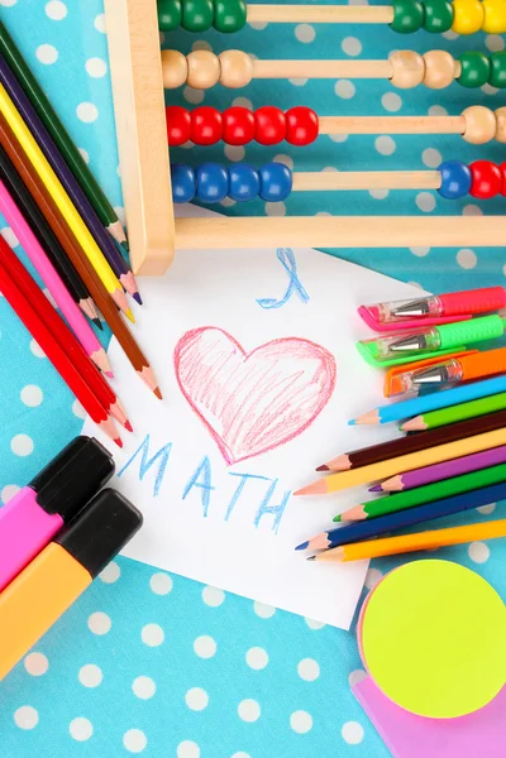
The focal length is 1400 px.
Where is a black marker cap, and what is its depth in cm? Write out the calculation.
Pixel: (100, 531)
Endpoints: (74, 557), (128, 502)
Size in pixels = sqrt((128 - 74)^2 + (557 - 502)^2) = 77 px
True size ≈ 3.0 cm
Depth = focal length * true size / size in pixels = 1400 * 3.0 / 77 = 54.5 cm
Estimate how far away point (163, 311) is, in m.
0.574
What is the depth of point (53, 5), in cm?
57.3
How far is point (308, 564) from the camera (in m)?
0.573
